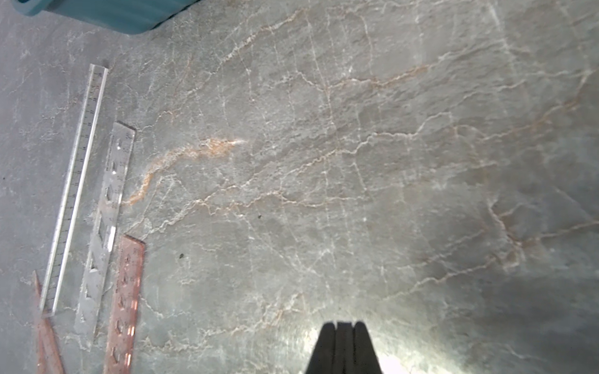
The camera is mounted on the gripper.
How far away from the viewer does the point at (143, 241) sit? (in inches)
about 9.6 inches
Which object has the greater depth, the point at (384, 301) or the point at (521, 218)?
the point at (384, 301)
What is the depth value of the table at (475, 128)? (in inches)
about 4.4 inches
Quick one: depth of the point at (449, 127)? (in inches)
about 4.6 inches
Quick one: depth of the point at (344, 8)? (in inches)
about 5.7 inches
